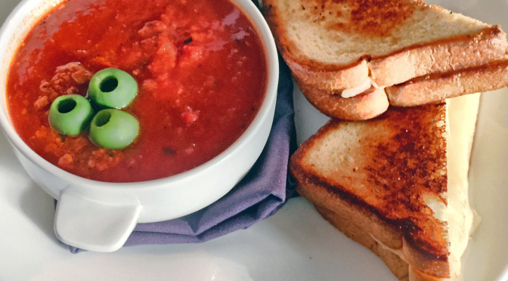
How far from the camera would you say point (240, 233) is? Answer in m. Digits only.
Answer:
0.29
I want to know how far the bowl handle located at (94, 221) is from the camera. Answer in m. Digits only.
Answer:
0.24
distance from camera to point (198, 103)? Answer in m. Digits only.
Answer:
0.26
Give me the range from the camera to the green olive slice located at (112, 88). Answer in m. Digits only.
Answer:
0.25
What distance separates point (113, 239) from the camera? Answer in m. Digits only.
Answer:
0.23
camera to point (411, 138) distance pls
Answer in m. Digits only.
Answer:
0.30
